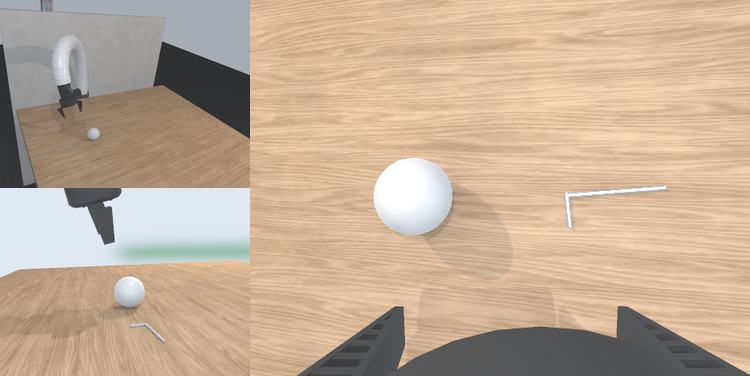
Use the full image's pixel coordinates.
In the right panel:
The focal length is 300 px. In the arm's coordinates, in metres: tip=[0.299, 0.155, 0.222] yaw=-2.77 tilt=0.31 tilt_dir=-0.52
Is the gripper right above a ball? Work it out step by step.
Ball: at (413, 196)
Spot straight below the gripper: (530, 262)
Error right in the image ≈ -0.071 m
Error up in the image ≈ 0.048 m
Image right, in the arm's axes = (cos(yaw), sin(yaw)) = (cos(-2.77), sin(-2.77)) = (-0.932, -0.363)
Image up, in the arm's axes = (-sin(yaw), cos(yaw)) = (0.363, -0.932)
Move = error right · image right + error up · image up = -0.071 · (-0.932, -0.363) + 0.048 · (0.363, -0.932) = (0.084, -0.019) m
New position = tip + move = (0.299, 0.155) + (0.084, -0.019) = (0.383, 0.136) m
Length of the move = √(0.084² + (-0.019)²) = 0.086 m
Lined up (within 0.02 m)? 0.086 ≥ 0.02, so no
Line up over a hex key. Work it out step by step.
Hex key: at (604, 192)
Spot straight below the gripper: (530, 262)
Error right in the image ≈ 0.055 m
Error up in the image ≈ 0.052 m
Image right, in the arm's axes = (cos(yaw), sin(yaw)) = (cos(-2.77), sin(-2.77)) = (-0.932, -0.363)
Image up, in the arm's axes = (-sin(yaw), cos(yaw)) = (0.363, -0.932)
Move = error right · image right + error up · image up = 0.055 · (-0.932, -0.363) + 0.052 · (0.363, -0.932) = (-0.032, -0.068) m
New position = tip + move = (0.299, 0.155) + (-0.032, -0.068) = (0.267, 0.087) m
Length of the move = √((-0.032)² + (-0.068)²) = 0.075 m
Already lined up (within 0.02 m)? 0.075 ≥ 0.02, so no
